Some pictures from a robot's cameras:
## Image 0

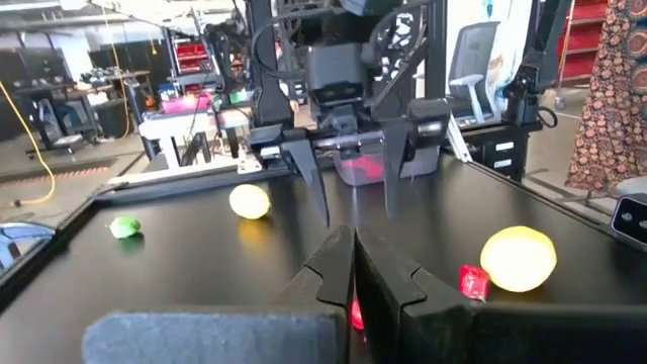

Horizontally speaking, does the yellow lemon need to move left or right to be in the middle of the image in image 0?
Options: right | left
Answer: left
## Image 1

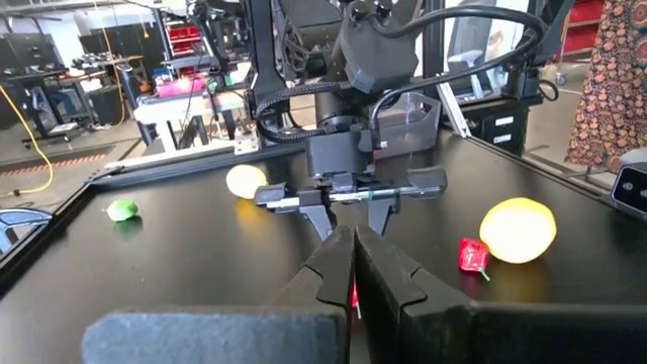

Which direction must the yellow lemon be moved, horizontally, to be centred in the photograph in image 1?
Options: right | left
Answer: left
